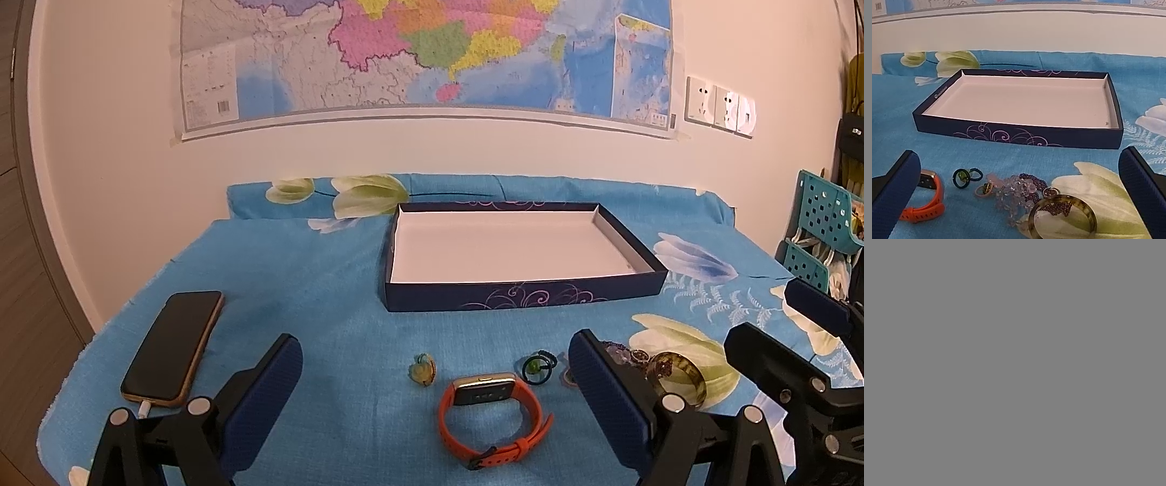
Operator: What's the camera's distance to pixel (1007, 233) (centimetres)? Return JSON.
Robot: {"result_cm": 20.7}
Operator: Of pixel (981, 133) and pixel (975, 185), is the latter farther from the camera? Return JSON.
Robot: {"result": false}
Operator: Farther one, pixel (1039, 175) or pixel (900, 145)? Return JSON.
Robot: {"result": "pixel (900, 145)"}
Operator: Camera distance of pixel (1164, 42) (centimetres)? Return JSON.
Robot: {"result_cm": 44.8}
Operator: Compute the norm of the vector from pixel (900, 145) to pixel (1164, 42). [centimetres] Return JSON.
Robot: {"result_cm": 54.4}
